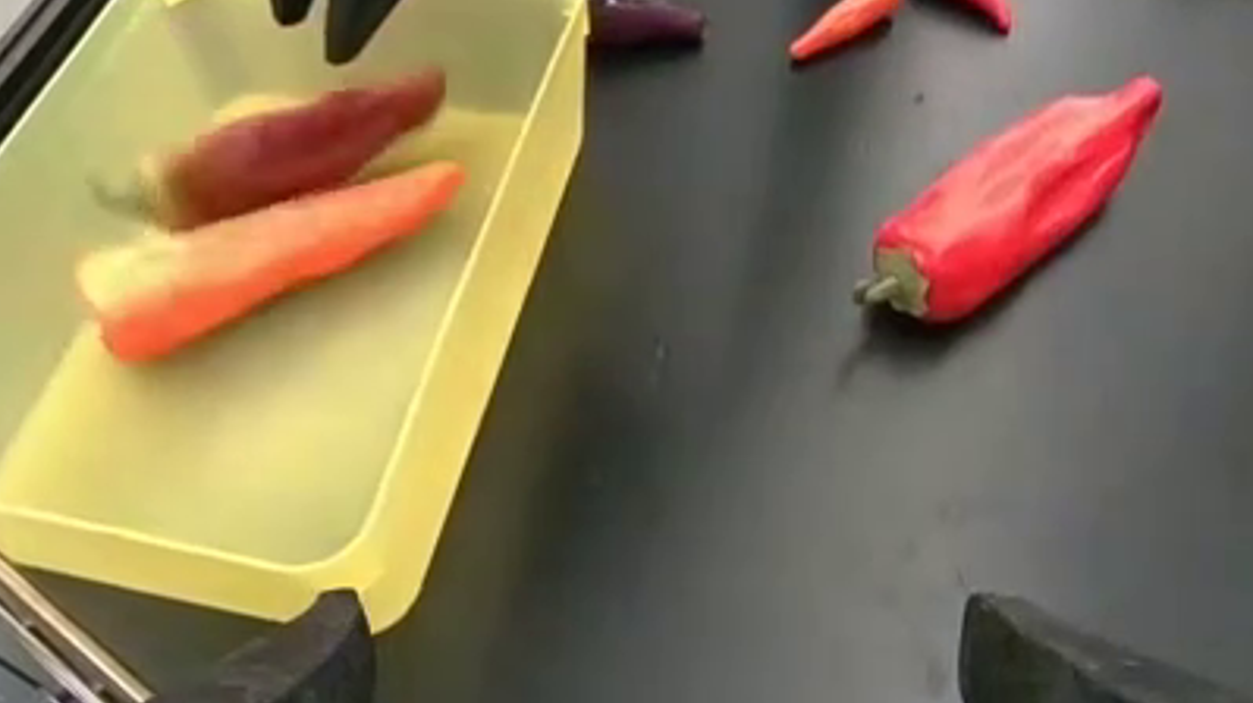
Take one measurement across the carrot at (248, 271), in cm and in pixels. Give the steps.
Real span ≈ 12.0 cm
Endpoints: (96, 313), (423, 225)
Span in pixels = √((423 - 96)² + (313 - 225)²) = 339 px
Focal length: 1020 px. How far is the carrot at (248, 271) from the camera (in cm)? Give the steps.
Distance = focal length · real span / span in pixels = 1020 · 12.0 / 339 = 36.1 cm
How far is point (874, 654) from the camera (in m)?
0.29
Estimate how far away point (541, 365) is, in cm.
36.2
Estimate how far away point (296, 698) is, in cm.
8.3
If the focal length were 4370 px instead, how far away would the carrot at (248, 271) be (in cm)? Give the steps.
Distance = focal length · real span / span in pixels = 4370 · 12.0 / 339 = 154.7 cm
